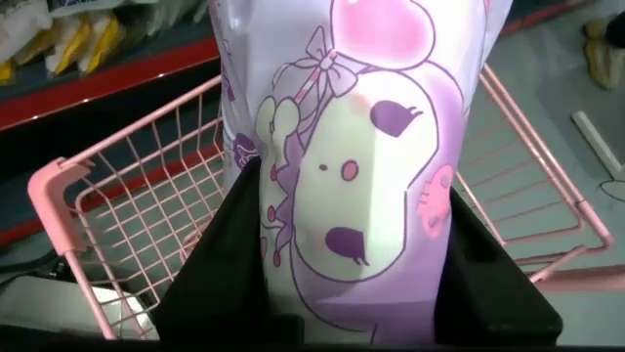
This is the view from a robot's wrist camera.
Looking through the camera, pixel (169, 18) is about 55 cm away.
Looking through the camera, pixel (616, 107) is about 146 cm away.
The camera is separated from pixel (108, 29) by 51 cm.
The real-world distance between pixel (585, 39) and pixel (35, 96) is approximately 203 cm.
